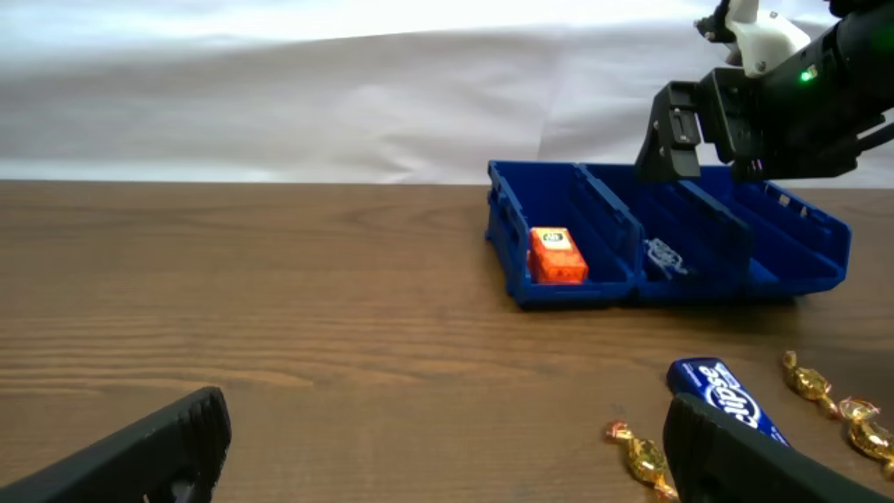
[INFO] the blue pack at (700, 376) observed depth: 0.312 m
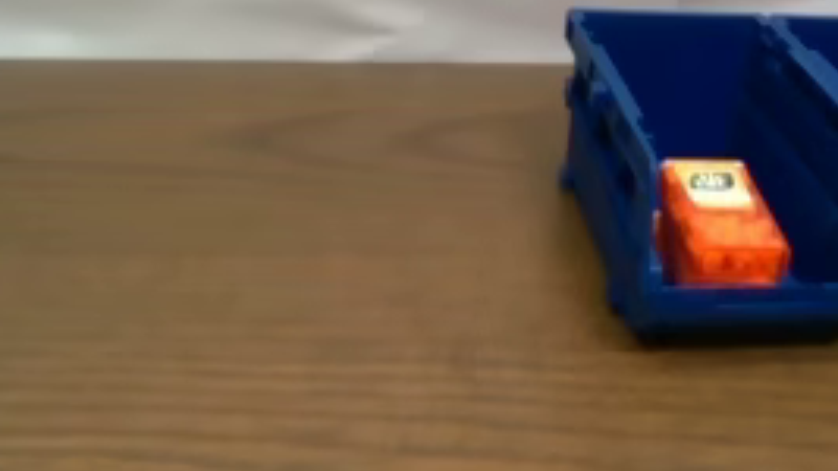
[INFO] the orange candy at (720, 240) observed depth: 0.391 m
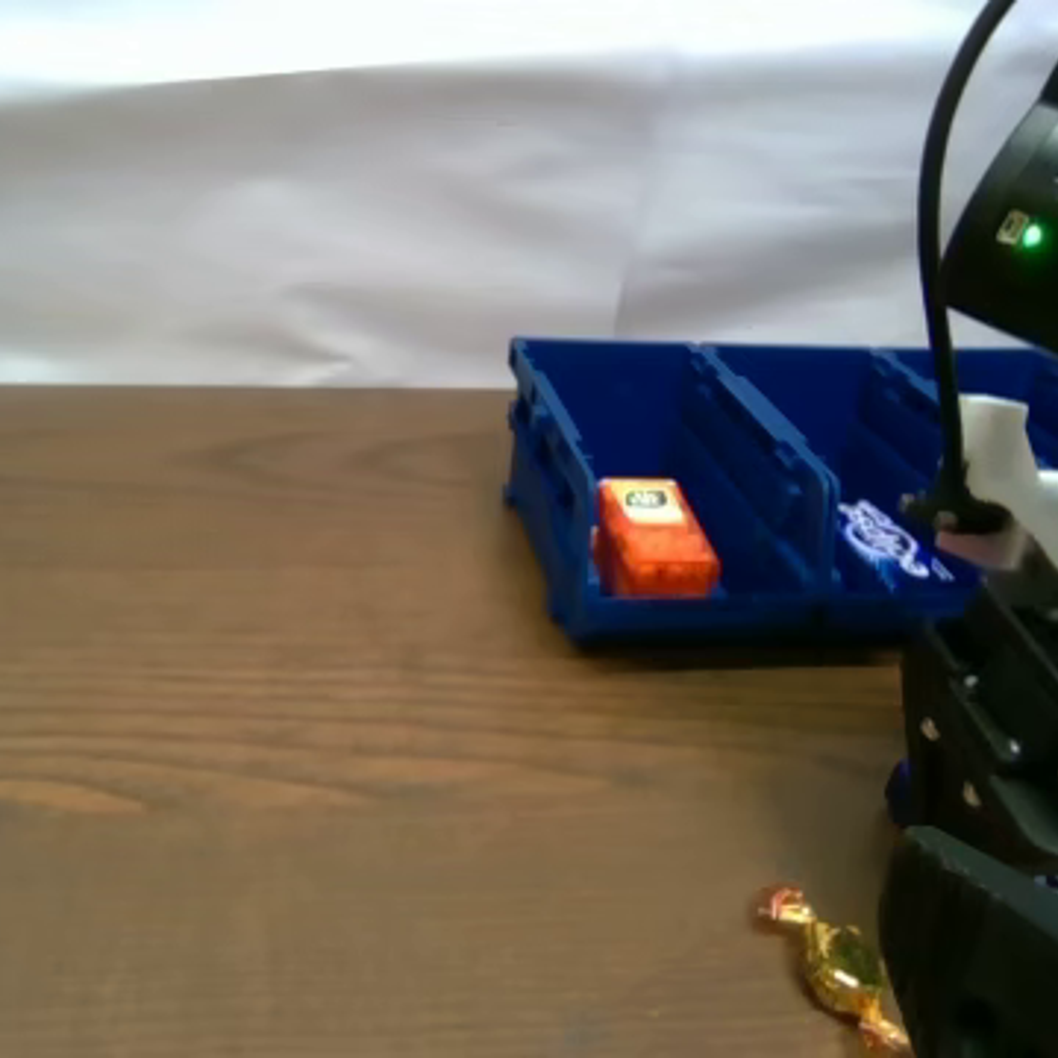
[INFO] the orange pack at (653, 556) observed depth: 0.390 m
